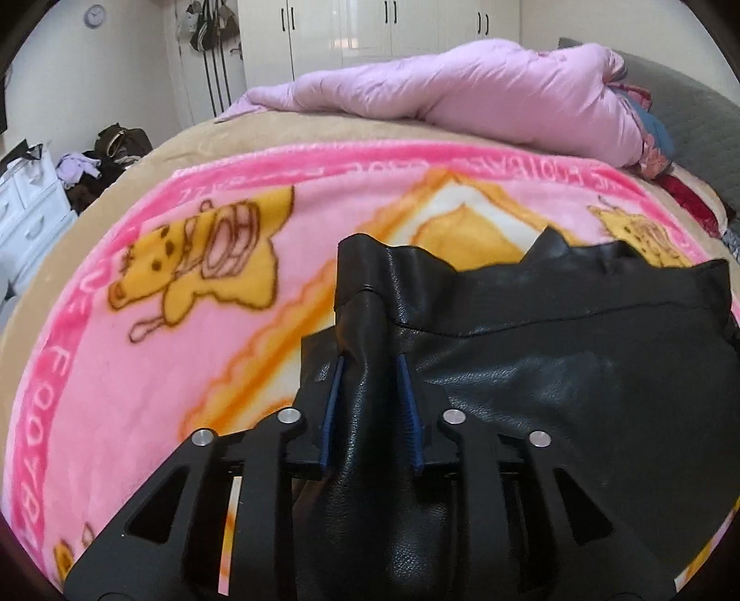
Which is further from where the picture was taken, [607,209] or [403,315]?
[607,209]

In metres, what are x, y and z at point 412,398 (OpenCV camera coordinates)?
(0.014, 0.033, 0.085)

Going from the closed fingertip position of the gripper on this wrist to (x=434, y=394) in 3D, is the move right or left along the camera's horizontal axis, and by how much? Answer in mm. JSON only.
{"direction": "right", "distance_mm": 22}

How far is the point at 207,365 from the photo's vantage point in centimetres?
16.8

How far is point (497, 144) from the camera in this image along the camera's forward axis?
0.559m

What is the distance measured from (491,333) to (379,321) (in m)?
0.060

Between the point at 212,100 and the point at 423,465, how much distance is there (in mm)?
3373

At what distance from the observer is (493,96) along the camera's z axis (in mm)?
487

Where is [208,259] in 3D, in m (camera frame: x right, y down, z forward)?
(-0.156, -0.035, 0.243)

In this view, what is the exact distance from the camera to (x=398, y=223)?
0.882ft

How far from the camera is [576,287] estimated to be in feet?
0.506

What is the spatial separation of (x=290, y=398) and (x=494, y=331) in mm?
121

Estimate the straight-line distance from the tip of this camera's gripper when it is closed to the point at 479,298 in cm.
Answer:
7.1

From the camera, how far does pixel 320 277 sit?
226 millimetres

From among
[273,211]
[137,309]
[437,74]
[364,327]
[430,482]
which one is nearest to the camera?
[430,482]

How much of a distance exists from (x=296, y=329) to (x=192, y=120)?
3.391m

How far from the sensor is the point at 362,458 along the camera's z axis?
0.271 feet

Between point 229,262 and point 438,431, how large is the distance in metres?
0.235

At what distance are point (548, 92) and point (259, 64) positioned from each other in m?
2.255

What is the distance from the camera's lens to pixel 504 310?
142 millimetres

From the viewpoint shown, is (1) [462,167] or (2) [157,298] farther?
(1) [462,167]

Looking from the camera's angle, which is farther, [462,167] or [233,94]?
[233,94]

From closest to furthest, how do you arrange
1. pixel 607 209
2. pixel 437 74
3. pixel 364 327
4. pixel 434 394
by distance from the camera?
pixel 434 394, pixel 364 327, pixel 607 209, pixel 437 74

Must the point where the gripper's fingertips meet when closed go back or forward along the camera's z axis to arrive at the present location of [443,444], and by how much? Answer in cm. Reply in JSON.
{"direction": "back", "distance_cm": 6.2}

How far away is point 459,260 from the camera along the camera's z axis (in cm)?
23.3

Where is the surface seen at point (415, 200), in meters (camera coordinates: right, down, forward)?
(0.050, -0.103, 0.298)

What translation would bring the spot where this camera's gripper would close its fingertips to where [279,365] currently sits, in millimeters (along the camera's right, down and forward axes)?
(-58, 11, 42)
